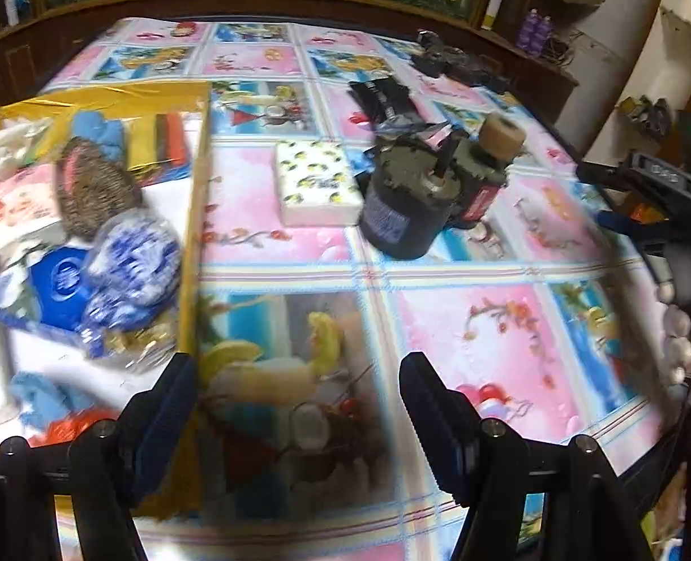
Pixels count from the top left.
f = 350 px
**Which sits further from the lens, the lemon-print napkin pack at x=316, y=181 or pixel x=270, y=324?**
The lemon-print napkin pack at x=316, y=181.

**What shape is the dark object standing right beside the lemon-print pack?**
Roughly cylindrical

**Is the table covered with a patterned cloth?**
Yes, the table has a colourful patterned cloth on it.

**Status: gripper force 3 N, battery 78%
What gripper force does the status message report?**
3 N

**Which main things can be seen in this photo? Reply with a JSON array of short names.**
["patterned tablecloth", "yellow-edged box of assorted items", "lemon-print pack", "dark cylindrical devices", "tan roll", "black gripper fingers", "purple bottles"]

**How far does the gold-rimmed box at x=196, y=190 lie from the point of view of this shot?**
About 19.0 cm.

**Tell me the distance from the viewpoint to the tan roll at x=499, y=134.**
About 21.0 cm.

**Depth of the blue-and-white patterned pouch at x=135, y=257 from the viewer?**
About 14.4 cm.

